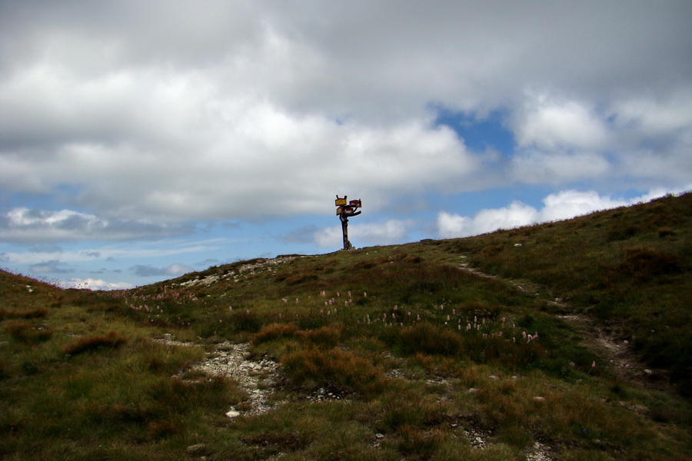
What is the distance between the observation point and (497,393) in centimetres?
824

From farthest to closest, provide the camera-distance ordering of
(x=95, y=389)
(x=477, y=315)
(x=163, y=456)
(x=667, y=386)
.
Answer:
(x=477, y=315) > (x=667, y=386) > (x=95, y=389) > (x=163, y=456)

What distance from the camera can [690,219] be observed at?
1914cm

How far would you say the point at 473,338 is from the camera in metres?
11.6

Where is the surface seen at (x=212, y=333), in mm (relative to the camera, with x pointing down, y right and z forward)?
(3355, -4361, 13164)

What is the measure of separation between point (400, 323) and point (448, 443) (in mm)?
6448

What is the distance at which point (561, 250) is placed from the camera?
20266 millimetres

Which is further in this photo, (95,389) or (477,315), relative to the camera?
(477,315)

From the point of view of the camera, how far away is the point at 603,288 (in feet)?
48.7

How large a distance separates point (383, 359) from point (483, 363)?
2.64 m

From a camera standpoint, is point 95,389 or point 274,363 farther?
point 274,363

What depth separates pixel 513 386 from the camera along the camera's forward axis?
851 cm

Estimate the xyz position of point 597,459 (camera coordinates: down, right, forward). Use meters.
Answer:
(3.57, 3.93, 6.29)

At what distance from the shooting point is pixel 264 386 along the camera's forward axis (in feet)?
28.8

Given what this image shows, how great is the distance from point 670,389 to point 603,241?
12.3 m

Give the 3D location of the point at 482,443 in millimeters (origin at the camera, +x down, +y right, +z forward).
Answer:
(3518, 2250, 6641)

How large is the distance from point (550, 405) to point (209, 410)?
6474mm

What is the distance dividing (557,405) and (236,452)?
594cm

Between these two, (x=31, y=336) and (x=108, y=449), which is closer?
(x=108, y=449)

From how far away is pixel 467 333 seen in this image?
478 inches

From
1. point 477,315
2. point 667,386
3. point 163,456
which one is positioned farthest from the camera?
point 477,315

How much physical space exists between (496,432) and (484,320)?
260 inches

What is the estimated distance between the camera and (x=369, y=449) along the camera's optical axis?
6.22 metres
